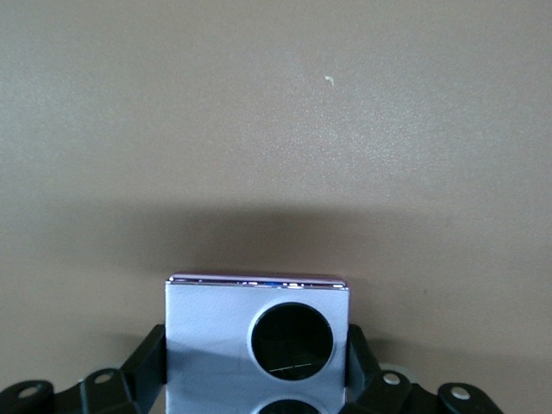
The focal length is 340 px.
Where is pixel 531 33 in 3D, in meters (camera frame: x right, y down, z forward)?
(0.098, -0.069, 0.129)

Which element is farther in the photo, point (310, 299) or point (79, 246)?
point (79, 246)

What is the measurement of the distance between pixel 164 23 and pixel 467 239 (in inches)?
6.13

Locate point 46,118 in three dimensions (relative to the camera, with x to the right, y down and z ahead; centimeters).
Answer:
(-10.4, -4.1, 14.7)

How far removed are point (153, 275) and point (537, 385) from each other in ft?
0.56

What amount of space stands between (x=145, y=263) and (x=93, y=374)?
0.05 meters

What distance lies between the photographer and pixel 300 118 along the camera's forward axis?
139mm

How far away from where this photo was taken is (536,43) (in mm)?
130

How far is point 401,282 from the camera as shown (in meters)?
0.14

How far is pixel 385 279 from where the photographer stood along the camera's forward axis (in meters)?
0.14

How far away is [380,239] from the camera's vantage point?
140 mm

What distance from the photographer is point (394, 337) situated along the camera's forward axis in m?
0.14

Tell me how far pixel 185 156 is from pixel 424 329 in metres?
0.13

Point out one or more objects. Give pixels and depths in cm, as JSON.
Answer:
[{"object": "small squarish lavender-white phone", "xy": [216, 336], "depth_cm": 13.1}]

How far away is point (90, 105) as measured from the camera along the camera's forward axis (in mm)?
145

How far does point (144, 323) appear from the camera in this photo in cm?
15.1
